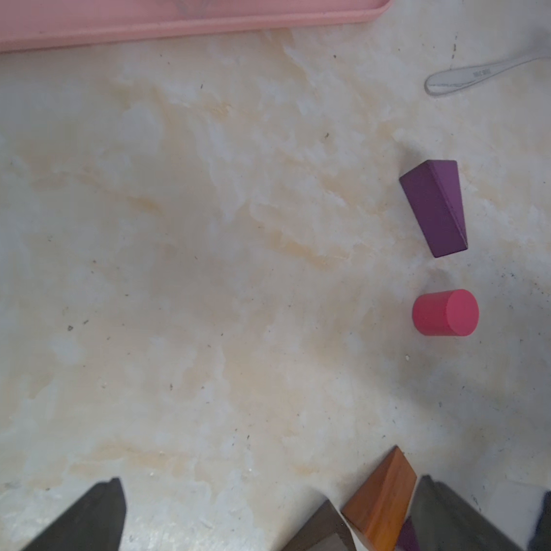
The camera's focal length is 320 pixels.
State the lateral offset of the pink cylinder with respect to the gripper tips. (in centimeters)
12.2 centimetres right, roughly.
Approach-axis distance from fingertips to the pink cylinder, please. (in centimeters)
Around 12.7 centimetres to go.
